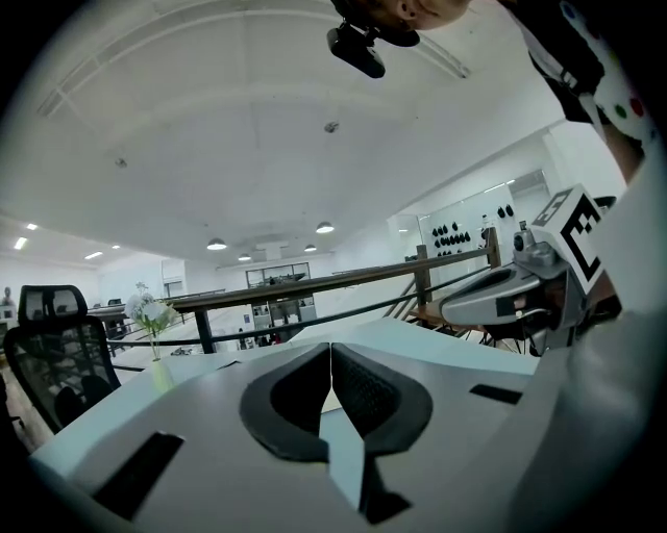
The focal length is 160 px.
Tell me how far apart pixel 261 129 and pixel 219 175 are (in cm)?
116.9

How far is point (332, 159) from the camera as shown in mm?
2621

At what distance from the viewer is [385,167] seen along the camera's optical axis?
2.758 metres

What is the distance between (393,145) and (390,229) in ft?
5.861

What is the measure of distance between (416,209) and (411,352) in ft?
13.349

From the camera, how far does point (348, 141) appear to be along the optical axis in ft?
7.424

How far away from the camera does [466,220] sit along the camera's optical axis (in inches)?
111.38

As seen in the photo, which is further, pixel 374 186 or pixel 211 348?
pixel 374 186

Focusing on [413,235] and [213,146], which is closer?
[213,146]

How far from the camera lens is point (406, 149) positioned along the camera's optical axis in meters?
2.254

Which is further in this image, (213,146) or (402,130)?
(402,130)

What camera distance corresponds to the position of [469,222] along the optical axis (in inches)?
108.97

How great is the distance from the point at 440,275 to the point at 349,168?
3311 mm

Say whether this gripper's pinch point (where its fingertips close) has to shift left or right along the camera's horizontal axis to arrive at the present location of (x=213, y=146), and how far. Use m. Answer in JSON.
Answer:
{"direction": "left", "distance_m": 1.844}

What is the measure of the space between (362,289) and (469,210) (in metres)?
3.052

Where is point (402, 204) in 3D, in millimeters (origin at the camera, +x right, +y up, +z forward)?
(1322, 1144, 2715)

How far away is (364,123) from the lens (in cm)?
195.3

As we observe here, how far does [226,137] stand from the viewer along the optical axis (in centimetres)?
170.6

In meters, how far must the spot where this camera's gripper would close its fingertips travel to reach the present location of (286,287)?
0.685

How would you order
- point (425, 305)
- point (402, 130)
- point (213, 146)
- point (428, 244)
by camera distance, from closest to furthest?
point (425, 305), point (213, 146), point (402, 130), point (428, 244)

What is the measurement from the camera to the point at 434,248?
374.9 cm

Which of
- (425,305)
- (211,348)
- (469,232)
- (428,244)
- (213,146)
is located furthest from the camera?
(428,244)

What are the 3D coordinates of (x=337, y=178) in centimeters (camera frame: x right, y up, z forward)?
(9.8, 183.4, 307.7)

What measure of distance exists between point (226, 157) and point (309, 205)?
2.148 meters

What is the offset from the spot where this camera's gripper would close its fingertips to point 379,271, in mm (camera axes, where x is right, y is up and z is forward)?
(270, 18, 792)

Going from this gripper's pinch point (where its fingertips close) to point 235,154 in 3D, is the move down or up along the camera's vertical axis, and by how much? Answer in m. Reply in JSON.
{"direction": "up", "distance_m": 1.876}

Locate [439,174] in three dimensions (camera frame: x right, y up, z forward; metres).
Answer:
(1.632, 1.393, 1.942)
